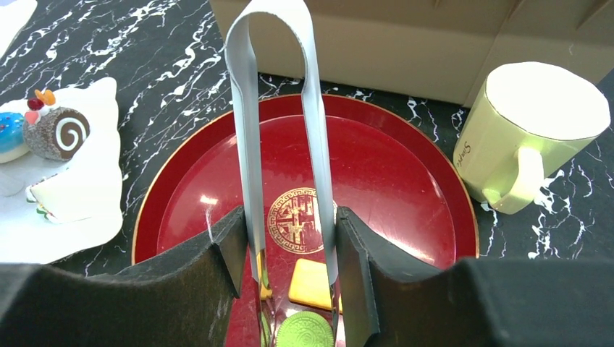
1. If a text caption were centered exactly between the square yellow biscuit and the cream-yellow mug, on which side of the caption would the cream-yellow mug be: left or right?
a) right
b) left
a
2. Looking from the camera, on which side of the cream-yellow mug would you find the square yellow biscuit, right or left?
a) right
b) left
b
